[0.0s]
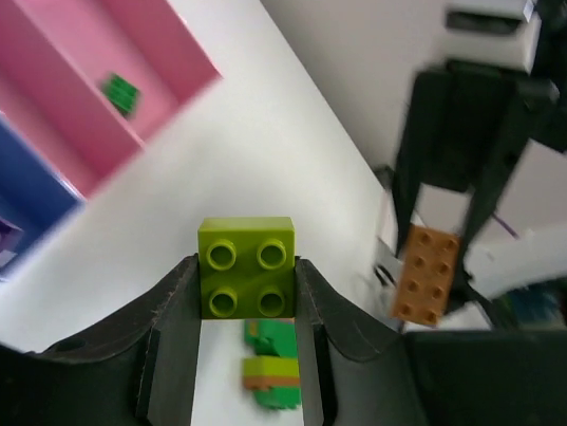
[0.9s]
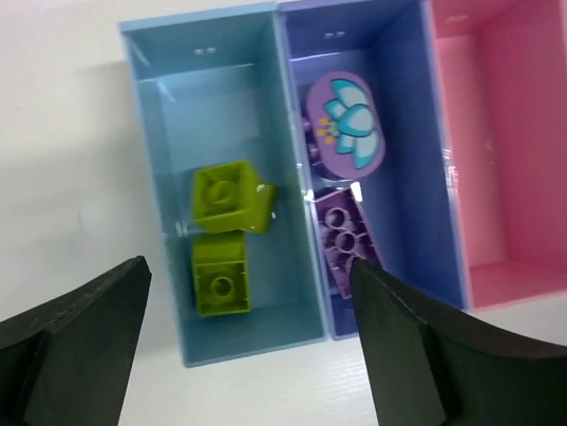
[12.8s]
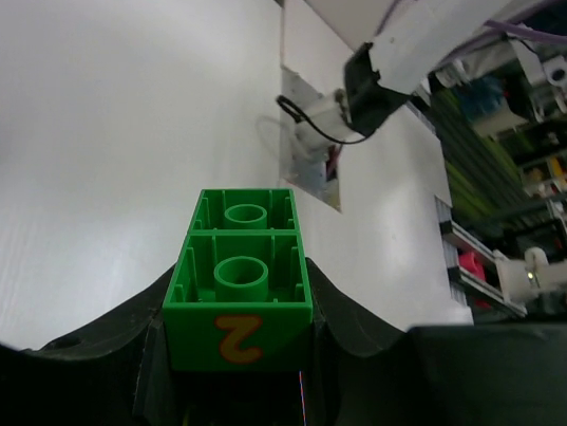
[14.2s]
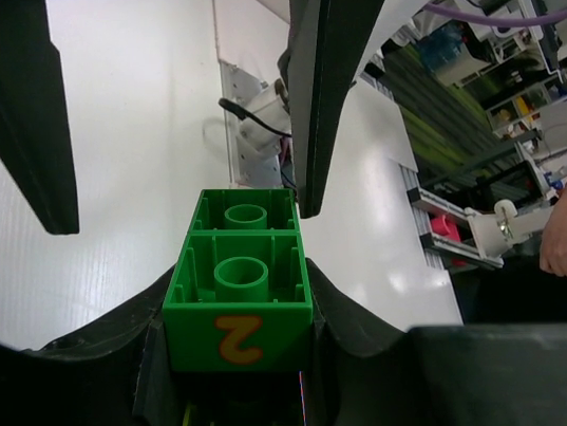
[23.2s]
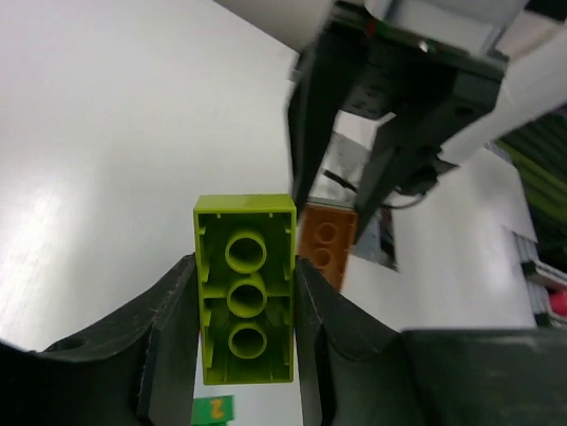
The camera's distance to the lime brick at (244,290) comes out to 146 mm.
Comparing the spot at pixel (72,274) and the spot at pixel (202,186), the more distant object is the spot at pixel (202,186).
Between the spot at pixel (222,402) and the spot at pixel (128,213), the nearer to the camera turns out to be the spot at pixel (222,402).
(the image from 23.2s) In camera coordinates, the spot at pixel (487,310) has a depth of 717 mm.
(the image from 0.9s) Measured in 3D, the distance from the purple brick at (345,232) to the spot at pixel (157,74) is 151 mm.
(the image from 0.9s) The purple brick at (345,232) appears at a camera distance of 255 mm.
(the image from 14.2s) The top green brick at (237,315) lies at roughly 90 mm from the camera.
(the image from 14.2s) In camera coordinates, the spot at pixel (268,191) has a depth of 142 mm.
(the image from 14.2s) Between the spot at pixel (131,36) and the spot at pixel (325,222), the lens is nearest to the spot at pixel (131,36).
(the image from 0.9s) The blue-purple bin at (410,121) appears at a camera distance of 240 mm.
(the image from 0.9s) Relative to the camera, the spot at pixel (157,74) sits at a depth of 251 mm.
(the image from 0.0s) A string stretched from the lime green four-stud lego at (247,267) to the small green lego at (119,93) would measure 320 mm.
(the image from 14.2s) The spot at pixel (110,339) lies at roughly 76 mm from the camera.
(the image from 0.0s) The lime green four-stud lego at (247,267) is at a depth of 132 mm.
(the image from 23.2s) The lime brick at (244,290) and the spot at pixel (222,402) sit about 222 mm from each other.
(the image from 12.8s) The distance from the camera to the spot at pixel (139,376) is 73 mm.
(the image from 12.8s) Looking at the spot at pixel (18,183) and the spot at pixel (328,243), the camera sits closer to the spot at pixel (18,183).
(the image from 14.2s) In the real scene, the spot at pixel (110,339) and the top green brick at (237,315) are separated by 26 mm, point to point.
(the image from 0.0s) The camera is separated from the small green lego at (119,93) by 385 mm.
